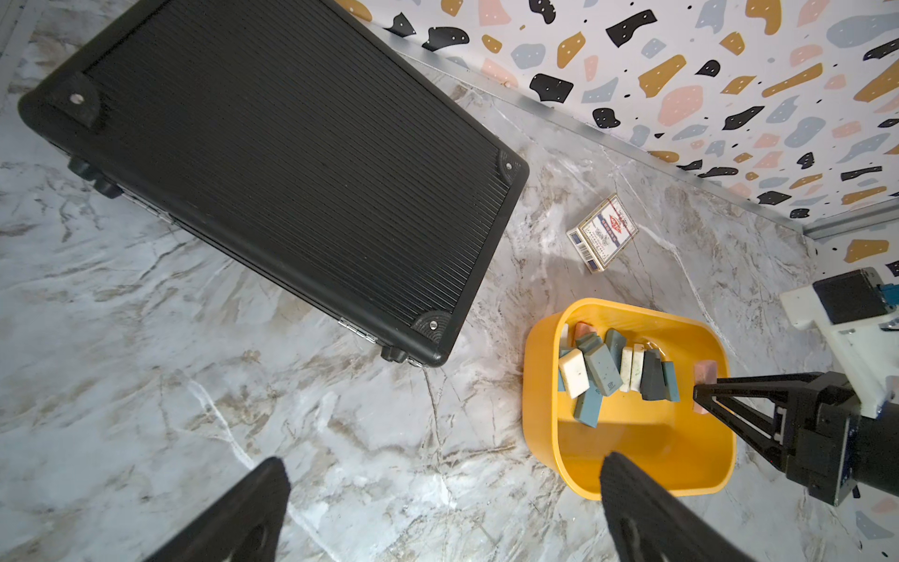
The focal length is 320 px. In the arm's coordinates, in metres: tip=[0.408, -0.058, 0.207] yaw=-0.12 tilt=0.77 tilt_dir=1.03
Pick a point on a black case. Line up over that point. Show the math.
Black case: at (251, 114)
Spot straight below the gripper: (361, 404)
Gap right in the picture ≈ -0.095 m
Gap up in the picture ≈ 0.191 m
Picture right, in the arm's axes = (cos(yaw), sin(yaw)) = (cos(-0.12), sin(-0.12)) = (0.993, -0.120)
Picture up, in the arm's axes = (-sin(yaw), cos(yaw)) = (0.120, 0.993)
Move = gap right × picture right + gap up × picture up = -0.095 × (0.993, -0.120) + 0.191 × (0.120, 0.993) = (-0.071, 0.201) m
Goal = tip + move = (0.408, -0.058) + (-0.071, 0.201) = (0.337, 0.143) m
Length of the move = √((-0.071)² + 0.201²) = 0.213 m
Lined up before the move (within 0.02 m)? 0.213 ≥ 0.02, so no
